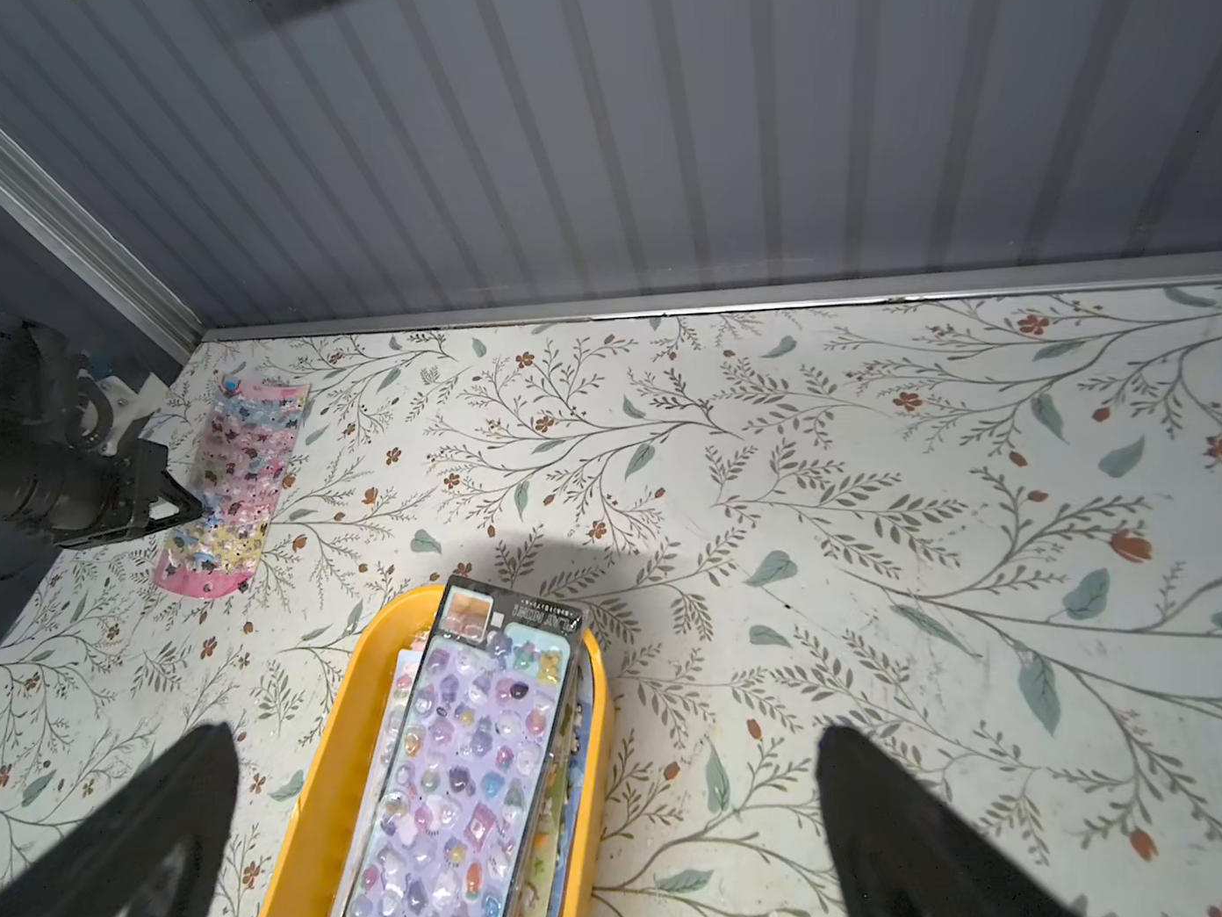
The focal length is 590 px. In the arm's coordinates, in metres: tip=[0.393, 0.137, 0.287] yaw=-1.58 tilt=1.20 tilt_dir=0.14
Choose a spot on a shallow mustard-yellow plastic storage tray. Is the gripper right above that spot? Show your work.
Shallow mustard-yellow plastic storage tray: pixel (324, 862)
Going straight down, the gripper lands at: (723, 900)
Error right in the image ≈ -0.210 m
Error up in the image ≈ 0.016 m
Image right, in the arm's axes = (cos(yaw), sin(yaw)) = (cos(-1.58), sin(-1.58)) = (-0.009, -1.000)
Image up, in the arm's axes = (-sin(yaw), cos(yaw)) = (1.000, -0.009)
Move = error right × image right + error up × image up = -0.210 × (-0.009, -1.000) + 0.016 × (1.000, -0.009) = (0.018, 0.210) m
Goal = tip + move = (0.393, 0.137) + (0.018, 0.210) = (0.411, 0.347) m
Distance to move = √(0.018² + 0.210²) = 0.211 m
Lined up (within 0.02 m)? 0.211 ≥ 0.02, so no
